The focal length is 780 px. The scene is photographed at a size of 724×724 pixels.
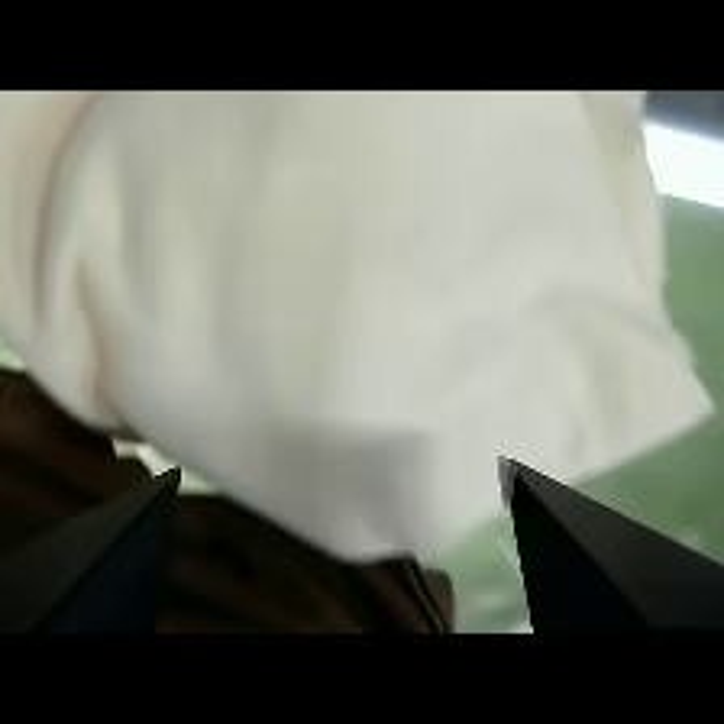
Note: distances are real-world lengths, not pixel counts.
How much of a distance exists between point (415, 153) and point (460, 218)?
0.084 ft

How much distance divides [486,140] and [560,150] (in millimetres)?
25

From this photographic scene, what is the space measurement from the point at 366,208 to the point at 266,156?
0.118ft

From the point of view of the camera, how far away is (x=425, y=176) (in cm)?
25.2

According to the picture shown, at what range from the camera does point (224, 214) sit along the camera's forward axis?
249mm

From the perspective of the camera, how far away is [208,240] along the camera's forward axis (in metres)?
0.250

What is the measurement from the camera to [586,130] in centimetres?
25.3

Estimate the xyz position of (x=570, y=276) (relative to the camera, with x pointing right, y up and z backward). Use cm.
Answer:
(7.9, 3.3, -26.3)

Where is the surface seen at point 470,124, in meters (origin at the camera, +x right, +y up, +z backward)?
(0.043, 0.081, -0.250)

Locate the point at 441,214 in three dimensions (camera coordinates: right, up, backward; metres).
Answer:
(0.034, 0.053, -0.255)

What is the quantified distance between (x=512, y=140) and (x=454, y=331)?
0.213 ft

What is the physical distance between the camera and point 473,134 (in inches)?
9.86

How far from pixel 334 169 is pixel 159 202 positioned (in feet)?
0.185

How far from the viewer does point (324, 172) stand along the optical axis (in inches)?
9.81

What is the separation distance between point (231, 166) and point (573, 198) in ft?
0.371

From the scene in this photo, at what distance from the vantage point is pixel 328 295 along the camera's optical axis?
258 millimetres

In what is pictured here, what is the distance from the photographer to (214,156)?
24.5 cm

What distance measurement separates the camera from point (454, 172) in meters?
0.252
